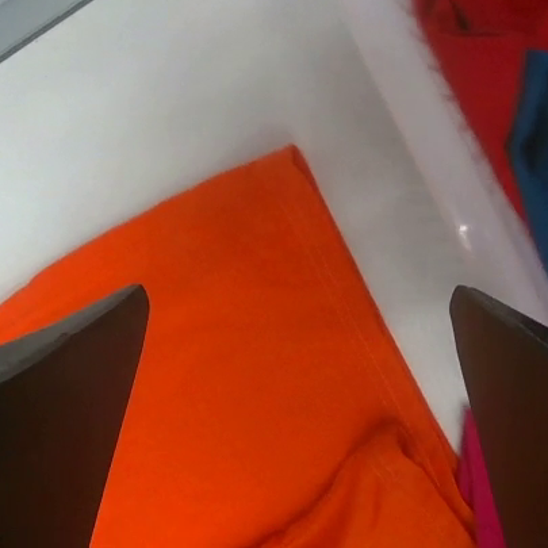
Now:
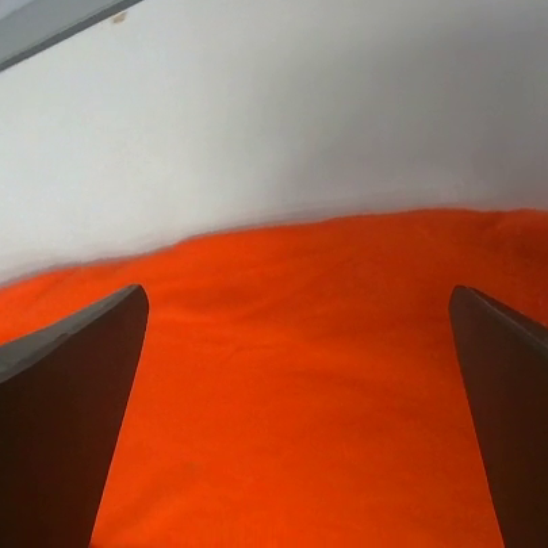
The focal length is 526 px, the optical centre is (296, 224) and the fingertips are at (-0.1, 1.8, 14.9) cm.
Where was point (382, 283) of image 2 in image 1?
[199, 240]
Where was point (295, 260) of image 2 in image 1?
[134, 250]
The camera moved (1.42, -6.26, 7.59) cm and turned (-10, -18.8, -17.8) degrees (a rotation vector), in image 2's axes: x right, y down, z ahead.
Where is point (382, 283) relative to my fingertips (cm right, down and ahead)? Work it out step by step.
Match in image 1: (199, 240)
Lens distortion: small
Without the rotation = (199, 240) rotated by (10, 18.8, 17.8) degrees = (385, 145)
Parallax in y = 145 - 283 = -138 px
Pixels from centre = 145 - 224 = -79 px
Depth = (focal length × move down - pixels from centre × move ahead) / parallax = (526 × (-6.26) - (-79) × 7.59) / (-138) = (-3292.76 - (-599.61)) / (-138) = -2693.15 / (-138) = 19.5 cm
Right of the camera = (x - centre x) × depth / focal length = (382 - 296) × 19.5 / 526 = 3.2 cm
Down from the camera = (y - centre y) × depth / focal length = (283 - 224) × 19.5 / 526 = 2.2 cm
From the fingertips = (right, down, depth) - fingertips = (3.2, 2.2, 19.5) - (-0.1, 1.8, 14.9) = (3.3, 0.4, 4.6) cm
Between the fingers? no
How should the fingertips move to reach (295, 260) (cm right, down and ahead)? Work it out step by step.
Match in image 1: (134, 250)
Lens distortion: small
Without the rotation = (134, 250) rotated by (10, 18.8, 17.8) degrees = (322, 136)
Parallax in y = 136 - 260 = -124 px
Pixels from centre = 136 - 224 = -88 px
Depth = (focal length × move down - pixels from centre × move ahead) / parallax = (526 × (-6.26) - (-88) × 7.59) / (-124) = (-3292.76 - (-667.92)) / (-124) = -2624.84 / (-124) = 21.2 cm
Right of the camera = (x - centre x) × depth / focal length = (295 - 296) × 21.2 / 526 = 0.0 cm
Down from the camera = (y - centre y) × depth / focal length = (260 - 224) × 21.2 / 526 = 1.5 cm
From the fingertips = (right, down, depth) - fingertips = (0.0, 1.5, 21.2) - (-0.1, 1.8, 14.9) = (0.1, -0.3, 6.3) cm
Between the fingers? no
